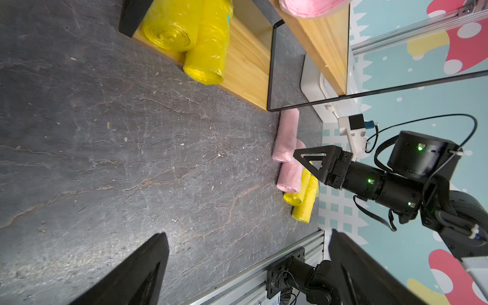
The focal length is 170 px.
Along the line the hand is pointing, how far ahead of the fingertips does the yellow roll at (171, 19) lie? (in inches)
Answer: Around 6.3 inches forward.
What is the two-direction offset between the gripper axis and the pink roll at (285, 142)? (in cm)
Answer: To center the pink roll at (285, 142) on the tool axis, the gripper moves 9.5 centimeters right and 8.5 centimeters down.
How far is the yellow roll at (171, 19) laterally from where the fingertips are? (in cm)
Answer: Close to 8.0 centimeters left.
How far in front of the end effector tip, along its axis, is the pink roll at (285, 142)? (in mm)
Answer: Estimated 308 millimeters.
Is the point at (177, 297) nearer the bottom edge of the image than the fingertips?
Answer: Yes.
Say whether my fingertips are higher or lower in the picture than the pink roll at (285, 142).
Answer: The fingertips are lower in the picture.
